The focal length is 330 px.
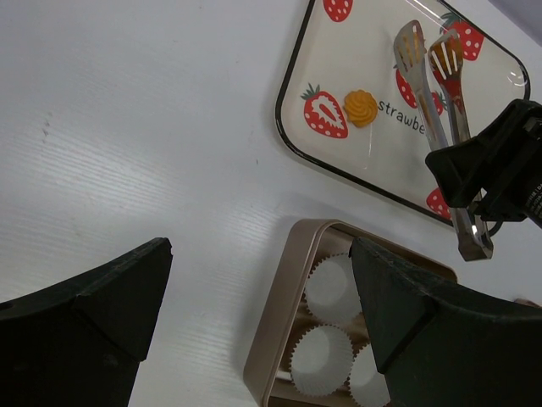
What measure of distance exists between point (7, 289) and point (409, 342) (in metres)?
0.293

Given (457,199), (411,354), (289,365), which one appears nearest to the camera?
(411,354)

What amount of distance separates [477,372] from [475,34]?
519 mm

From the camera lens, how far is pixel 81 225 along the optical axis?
27.2 cm

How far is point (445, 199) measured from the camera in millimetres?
304

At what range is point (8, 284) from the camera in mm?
253

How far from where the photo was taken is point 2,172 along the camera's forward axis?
0.253 m

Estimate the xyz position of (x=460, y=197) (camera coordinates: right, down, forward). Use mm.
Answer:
(164, -10, 288)

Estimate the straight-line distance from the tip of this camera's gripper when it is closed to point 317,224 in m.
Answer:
0.163

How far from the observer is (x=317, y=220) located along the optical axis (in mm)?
317

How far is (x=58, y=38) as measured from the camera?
0.269 meters

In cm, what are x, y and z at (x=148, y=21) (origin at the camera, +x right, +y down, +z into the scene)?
(-11.2, -16.8, 29.5)

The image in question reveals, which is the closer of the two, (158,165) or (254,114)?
(158,165)

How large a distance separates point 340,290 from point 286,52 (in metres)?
0.259

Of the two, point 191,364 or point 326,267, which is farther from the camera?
point 326,267

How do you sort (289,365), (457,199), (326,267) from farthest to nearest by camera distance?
1. (326,267)
2. (289,365)
3. (457,199)

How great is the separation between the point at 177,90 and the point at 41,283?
7.82 inches

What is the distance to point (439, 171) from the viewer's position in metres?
0.325

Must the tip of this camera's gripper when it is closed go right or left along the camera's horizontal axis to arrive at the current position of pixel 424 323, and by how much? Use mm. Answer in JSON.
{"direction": "right", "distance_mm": 43}

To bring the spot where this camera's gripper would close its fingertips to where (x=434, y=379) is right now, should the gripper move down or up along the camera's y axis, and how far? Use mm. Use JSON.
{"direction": "down", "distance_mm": 23}

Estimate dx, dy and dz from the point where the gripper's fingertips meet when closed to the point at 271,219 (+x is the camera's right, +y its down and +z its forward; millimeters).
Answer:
(4, -5, 187)

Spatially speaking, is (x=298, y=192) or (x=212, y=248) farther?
(x=298, y=192)

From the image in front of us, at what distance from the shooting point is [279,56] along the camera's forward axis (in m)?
0.342

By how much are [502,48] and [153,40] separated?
0.463 m

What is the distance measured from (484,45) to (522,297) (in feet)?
1.185

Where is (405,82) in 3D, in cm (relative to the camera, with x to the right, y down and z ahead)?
(16.1, -15.3, 40.2)

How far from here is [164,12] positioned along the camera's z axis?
30.1 centimetres
